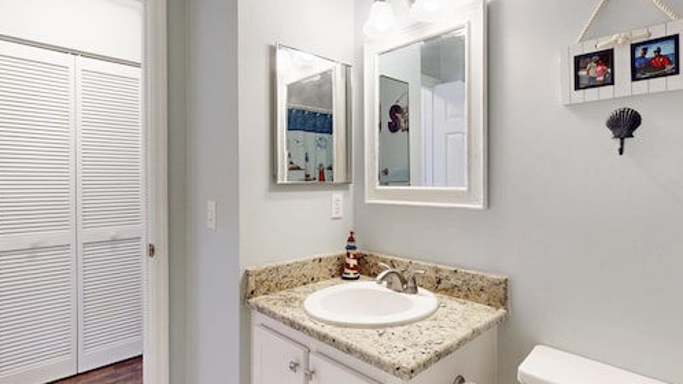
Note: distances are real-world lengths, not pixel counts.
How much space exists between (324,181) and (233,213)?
1.38 feet

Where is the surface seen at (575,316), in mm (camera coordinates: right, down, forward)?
(748, 396, 1132)

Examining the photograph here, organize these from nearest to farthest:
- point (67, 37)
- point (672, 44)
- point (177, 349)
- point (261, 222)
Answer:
point (672, 44)
point (261, 222)
point (177, 349)
point (67, 37)

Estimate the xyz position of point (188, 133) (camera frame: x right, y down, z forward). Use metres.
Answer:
(-0.74, -0.29, 1.92)

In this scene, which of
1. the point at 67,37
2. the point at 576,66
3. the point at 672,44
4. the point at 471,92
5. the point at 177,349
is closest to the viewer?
the point at 672,44

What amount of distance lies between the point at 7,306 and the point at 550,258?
286 centimetres

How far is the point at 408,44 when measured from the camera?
157 cm

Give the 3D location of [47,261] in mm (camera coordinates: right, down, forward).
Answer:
(-1743, 411, 2458)

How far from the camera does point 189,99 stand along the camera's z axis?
6.22ft

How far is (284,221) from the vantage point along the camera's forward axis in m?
1.66

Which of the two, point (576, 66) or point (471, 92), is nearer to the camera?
point (576, 66)

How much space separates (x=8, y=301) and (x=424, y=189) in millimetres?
2454

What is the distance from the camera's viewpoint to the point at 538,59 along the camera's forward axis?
119 centimetres

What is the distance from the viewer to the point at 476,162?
4.41 feet

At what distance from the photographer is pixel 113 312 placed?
2.70 meters

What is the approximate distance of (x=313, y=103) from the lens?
1.70 metres

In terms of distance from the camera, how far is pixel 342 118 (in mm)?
1790

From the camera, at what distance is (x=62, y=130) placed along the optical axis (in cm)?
248

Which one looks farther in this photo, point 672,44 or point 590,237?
point 590,237

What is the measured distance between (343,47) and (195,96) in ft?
2.43

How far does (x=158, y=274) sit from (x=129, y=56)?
1638 mm

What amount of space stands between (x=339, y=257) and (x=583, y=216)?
3.49 feet

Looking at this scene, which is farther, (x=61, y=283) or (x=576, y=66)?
(x=61, y=283)
